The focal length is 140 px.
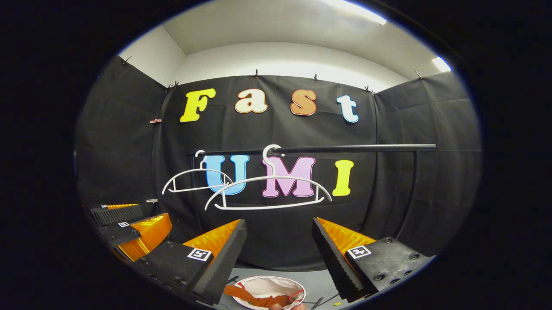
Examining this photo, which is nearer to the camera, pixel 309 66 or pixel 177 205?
pixel 177 205

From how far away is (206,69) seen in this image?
900mm

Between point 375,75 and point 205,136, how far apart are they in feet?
7.33

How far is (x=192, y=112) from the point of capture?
832mm

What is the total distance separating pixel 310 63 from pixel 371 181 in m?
1.39

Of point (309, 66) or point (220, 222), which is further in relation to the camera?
point (309, 66)

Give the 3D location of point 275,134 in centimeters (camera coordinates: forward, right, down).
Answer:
(89.6, -1.1, -17.4)

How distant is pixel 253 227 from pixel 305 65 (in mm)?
1672

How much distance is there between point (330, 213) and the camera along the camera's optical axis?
88.5 centimetres

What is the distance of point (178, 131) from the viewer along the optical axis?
2.683 feet

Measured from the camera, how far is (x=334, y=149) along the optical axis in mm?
291

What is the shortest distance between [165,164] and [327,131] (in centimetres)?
123.8

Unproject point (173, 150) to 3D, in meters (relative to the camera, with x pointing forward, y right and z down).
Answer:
(0.806, -0.765, -0.069)

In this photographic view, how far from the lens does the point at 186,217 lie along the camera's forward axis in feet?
2.60

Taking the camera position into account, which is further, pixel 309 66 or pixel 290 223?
pixel 309 66

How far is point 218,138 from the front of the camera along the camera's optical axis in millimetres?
853

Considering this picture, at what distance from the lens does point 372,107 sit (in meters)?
1.04

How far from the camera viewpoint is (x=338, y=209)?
891 millimetres

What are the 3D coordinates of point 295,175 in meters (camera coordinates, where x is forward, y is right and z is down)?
(0.857, 0.111, 0.122)

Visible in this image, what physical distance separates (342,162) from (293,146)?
1.252 feet

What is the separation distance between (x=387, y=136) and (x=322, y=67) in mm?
996
